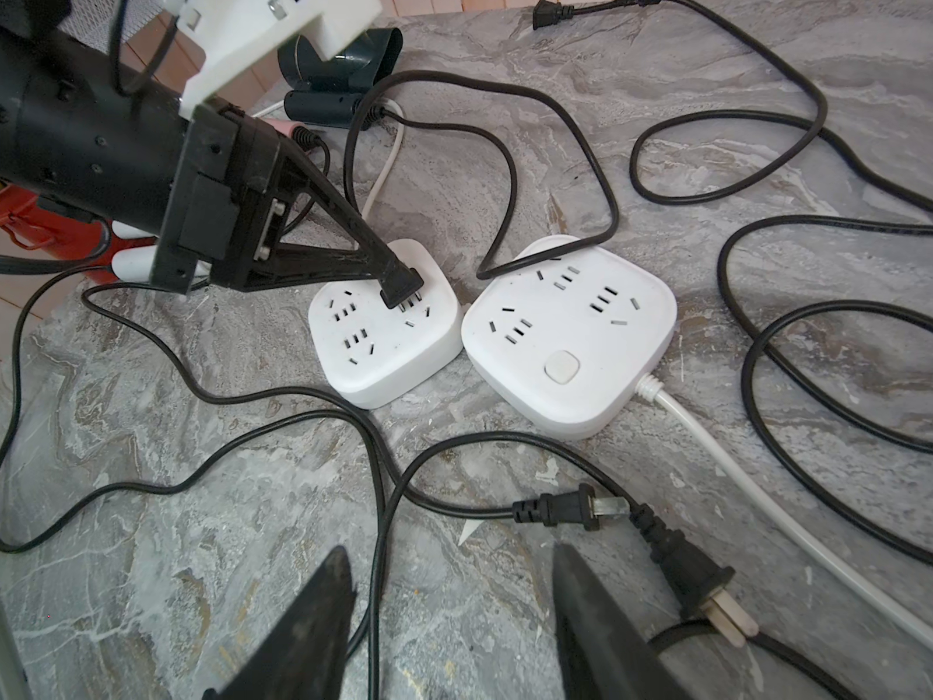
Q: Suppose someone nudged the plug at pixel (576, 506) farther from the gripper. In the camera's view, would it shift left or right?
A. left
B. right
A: B
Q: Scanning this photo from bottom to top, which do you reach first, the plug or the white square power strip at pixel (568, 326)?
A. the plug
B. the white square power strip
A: A
